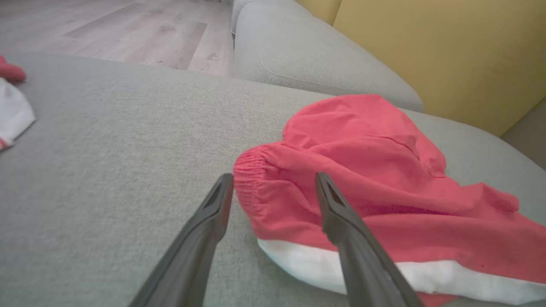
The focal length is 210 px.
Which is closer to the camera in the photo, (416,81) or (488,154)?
(488,154)

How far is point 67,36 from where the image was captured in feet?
3.69

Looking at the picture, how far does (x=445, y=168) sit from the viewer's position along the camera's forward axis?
26.3 centimetres

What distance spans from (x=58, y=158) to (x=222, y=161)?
0.12 meters

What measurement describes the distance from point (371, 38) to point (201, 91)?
106.0 cm

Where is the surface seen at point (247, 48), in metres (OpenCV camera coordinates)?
(-0.085, -0.374, 0.677)

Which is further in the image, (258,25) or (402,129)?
(258,25)

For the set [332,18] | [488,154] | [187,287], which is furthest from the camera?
[332,18]

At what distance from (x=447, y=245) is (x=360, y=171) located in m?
0.08

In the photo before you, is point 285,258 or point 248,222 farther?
point 248,222

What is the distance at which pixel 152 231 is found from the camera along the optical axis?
0.13 m

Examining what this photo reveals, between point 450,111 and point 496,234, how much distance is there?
652 mm

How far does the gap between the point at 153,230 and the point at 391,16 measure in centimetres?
117.2

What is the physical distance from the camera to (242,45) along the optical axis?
0.75m

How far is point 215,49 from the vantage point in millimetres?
1480

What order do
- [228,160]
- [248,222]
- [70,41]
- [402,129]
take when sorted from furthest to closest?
[70,41] > [402,129] > [228,160] > [248,222]

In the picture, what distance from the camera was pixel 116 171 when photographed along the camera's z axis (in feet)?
0.51

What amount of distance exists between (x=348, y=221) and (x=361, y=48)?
3.171 ft

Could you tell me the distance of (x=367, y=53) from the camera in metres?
0.80

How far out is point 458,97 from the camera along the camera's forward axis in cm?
61.0

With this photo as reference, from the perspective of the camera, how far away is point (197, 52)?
4.455 ft

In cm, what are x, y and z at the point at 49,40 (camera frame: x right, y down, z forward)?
(-122.4, -66.8, 105.2)

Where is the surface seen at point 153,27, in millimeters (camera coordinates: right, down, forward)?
(-896, -1008, 1515)
